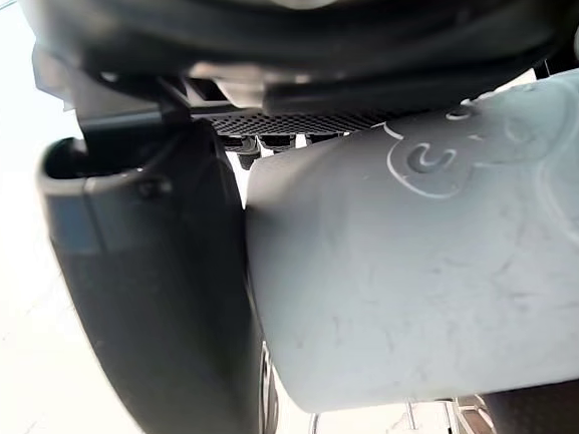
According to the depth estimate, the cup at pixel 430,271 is six centimetres from the camera.
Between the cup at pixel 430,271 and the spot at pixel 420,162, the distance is two centimetres.
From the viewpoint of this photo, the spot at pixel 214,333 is six centimetres away.
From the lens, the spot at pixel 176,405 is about seven centimetres away.
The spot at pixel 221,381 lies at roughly seven centimetres from the camera.
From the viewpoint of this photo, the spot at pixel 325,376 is six centimetres away.
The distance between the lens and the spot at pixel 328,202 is six centimetres.
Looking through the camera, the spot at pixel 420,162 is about six centimetres away.
